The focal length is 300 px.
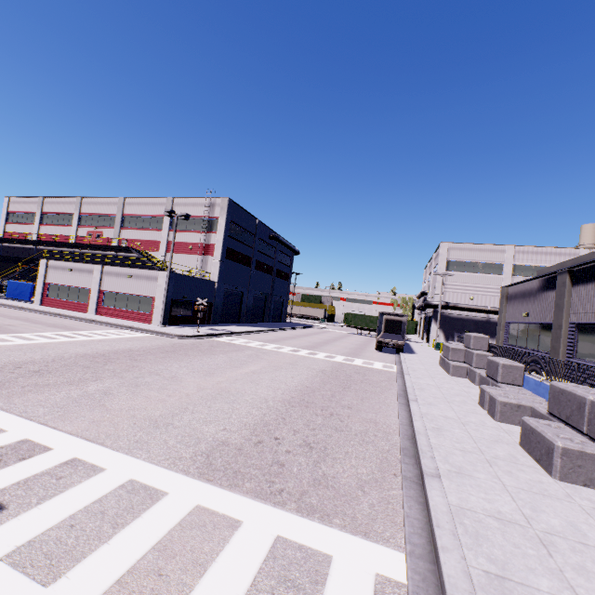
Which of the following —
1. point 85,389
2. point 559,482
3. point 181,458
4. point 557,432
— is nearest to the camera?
point 181,458

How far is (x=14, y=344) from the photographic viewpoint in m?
14.0

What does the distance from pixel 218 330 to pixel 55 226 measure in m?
34.7

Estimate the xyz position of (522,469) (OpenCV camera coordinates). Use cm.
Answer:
(525, 402, 693)

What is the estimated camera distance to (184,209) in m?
36.9

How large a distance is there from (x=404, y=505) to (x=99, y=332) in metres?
21.7

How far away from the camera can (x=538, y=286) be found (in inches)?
655

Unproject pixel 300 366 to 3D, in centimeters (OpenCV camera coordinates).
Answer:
(19, 401, 1723)

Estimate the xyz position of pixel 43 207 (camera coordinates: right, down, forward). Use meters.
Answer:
(-38.41, -13.55, 44.94)

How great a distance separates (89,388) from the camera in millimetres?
9492

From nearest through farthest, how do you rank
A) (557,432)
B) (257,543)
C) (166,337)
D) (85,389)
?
(257,543)
(557,432)
(85,389)
(166,337)

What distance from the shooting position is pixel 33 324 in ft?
66.0

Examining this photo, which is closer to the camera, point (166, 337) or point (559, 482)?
point (559, 482)

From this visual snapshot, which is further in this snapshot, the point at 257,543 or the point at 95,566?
the point at 257,543

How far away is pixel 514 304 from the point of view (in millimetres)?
19719

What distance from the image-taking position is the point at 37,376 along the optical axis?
993 centimetres

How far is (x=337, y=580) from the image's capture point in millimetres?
3768

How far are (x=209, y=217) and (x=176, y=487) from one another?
3420 cm

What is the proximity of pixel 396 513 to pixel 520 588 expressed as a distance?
185 centimetres

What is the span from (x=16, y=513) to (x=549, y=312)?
66.2 ft

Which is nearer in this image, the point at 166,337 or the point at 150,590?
the point at 150,590

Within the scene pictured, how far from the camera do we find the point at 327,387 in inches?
525

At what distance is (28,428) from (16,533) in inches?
138
